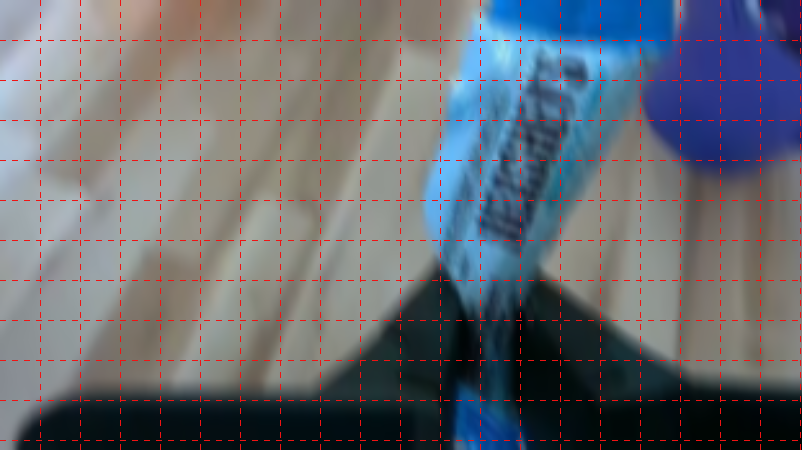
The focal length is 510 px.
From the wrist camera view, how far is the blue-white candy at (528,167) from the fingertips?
37 mm
